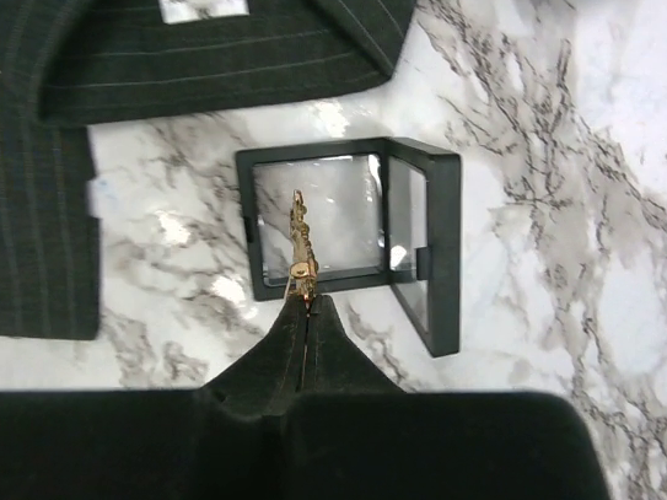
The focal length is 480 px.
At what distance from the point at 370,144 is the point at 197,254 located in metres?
0.094

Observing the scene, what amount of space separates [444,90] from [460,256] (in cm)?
9.8

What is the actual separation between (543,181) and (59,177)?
0.222 m

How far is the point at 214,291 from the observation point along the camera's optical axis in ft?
0.755

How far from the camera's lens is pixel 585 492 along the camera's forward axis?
0.030 meters

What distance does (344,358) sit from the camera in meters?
0.095

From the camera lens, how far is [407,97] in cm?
21.6

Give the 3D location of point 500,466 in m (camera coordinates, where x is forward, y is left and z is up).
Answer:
(0.031, -0.011, -0.014)

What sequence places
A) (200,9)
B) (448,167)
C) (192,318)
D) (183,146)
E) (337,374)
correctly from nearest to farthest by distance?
(337,374), (448,167), (200,9), (183,146), (192,318)

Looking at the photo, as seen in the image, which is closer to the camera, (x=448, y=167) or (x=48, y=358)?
(x=448, y=167)

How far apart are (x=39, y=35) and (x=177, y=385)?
0.164 m

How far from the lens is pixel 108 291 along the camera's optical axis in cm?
22.3

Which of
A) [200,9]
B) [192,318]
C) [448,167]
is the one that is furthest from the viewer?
[192,318]

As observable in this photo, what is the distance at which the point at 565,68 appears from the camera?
0.729 ft

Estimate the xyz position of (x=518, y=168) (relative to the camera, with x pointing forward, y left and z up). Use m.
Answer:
(0.234, -0.090, 0.040)

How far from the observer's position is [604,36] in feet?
0.723

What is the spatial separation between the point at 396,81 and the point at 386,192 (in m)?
0.049

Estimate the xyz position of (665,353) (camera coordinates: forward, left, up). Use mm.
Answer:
(281, -194, -60)

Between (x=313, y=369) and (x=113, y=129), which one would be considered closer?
(x=313, y=369)

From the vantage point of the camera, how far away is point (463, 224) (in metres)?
0.238

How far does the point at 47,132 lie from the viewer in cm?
19.2

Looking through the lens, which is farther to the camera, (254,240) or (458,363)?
(458,363)

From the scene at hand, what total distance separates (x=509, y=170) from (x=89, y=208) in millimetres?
194
